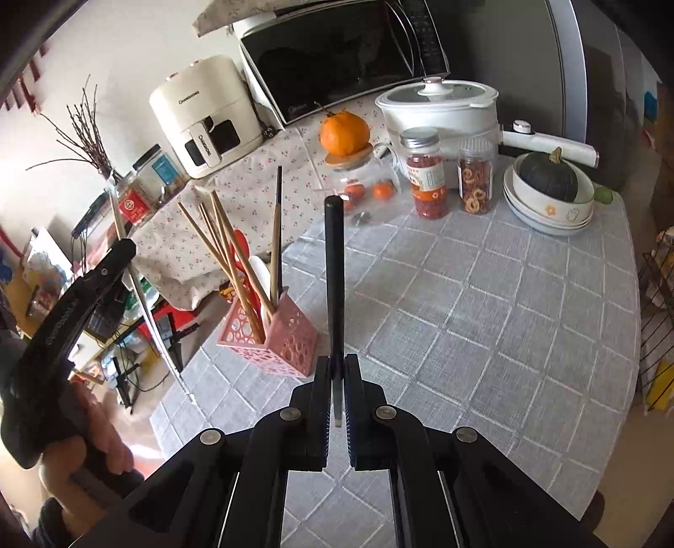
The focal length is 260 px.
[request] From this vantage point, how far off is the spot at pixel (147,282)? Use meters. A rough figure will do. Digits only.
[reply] 0.68
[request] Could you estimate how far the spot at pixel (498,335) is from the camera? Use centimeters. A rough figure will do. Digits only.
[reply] 26
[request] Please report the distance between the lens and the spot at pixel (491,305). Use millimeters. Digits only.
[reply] 287
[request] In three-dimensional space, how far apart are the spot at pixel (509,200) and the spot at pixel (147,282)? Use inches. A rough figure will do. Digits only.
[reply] 38
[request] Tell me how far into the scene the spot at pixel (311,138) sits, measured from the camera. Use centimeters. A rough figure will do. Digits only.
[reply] 53
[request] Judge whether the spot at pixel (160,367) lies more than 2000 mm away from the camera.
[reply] No.
